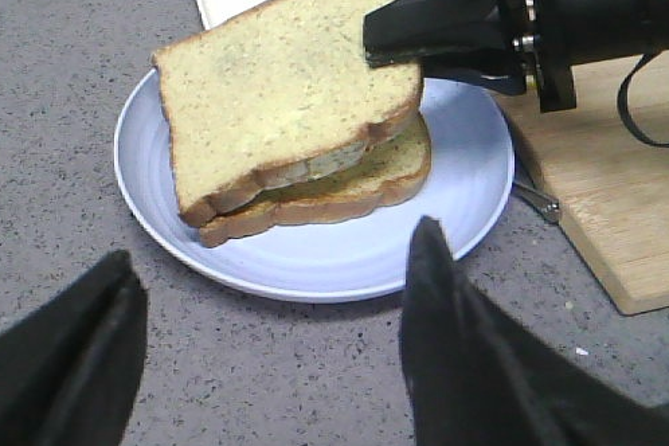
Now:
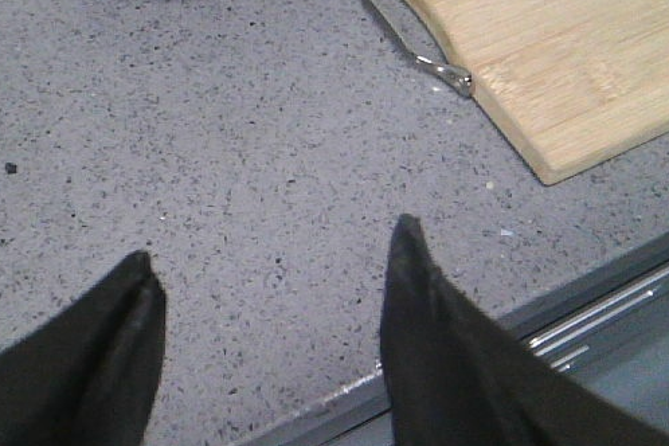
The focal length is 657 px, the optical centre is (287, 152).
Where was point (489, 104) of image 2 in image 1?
[574, 230]
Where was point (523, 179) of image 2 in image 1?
[601, 306]
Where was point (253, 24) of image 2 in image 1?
hidden
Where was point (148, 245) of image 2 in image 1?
hidden
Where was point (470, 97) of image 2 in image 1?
[556, 224]
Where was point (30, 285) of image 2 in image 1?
hidden
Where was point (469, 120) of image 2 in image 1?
[553, 244]
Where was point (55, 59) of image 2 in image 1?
hidden
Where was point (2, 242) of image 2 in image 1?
hidden
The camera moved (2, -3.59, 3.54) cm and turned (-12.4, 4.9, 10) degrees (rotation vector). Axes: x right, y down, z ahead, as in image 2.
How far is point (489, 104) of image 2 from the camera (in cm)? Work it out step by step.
Same point in image 1: (574, 230)
Lens distortion: small
With the camera's turn undone = (574, 230) rotated by (12.4, -4.9, -10) degrees = (507, 43)
Shift in y = 43 - 104 = -61 px
Pixels from centre = 43 - 152 = -109 px
Depth = (focal length · move down - pixels from centre · move ahead) / shift = (657 · (-3.59) - (-109) · 3.54) / (-61) = (-2358.63 - (-385.86)) / (-61) = -1972.77 / (-61) = 32.3 cm
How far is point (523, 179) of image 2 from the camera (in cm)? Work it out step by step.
Same point in image 1: (601, 306)
Lens distortion: small
With the camera's turn undone = (601, 306) rotated by (12.4, -4.9, -10) degrees = (538, 110)
Shift in y = 110 - 179 = -69 px
Pixels from centre = 110 - 152 = -42 px
Depth = (focal length · move down - pixels from centre · move ahead) / shift = (657 · (-3.59) - (-42) · 3.54) / (-69) = (-2358.63 - (-148.68)) / (-69) = -2209.95 / (-69) = 32.0 cm
